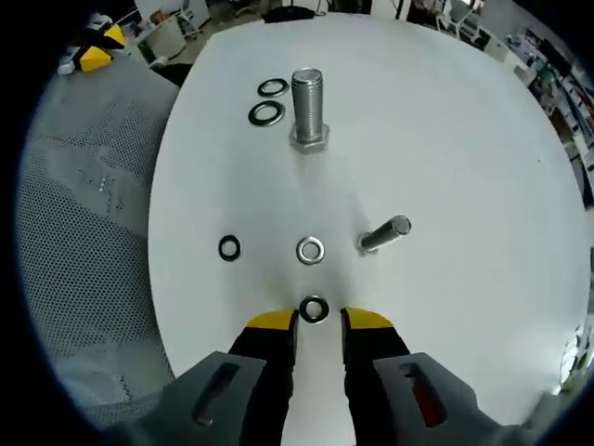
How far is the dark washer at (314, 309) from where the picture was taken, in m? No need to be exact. Roughly 0.12 m.
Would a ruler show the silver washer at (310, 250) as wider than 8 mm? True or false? True.
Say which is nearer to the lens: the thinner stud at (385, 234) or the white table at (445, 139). The thinner stud.
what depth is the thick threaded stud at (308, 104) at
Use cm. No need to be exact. Roughly 11 cm.
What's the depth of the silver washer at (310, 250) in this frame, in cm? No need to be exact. Roughly 13 cm.
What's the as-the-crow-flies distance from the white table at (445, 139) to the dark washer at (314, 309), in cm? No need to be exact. Roughly 21 cm.
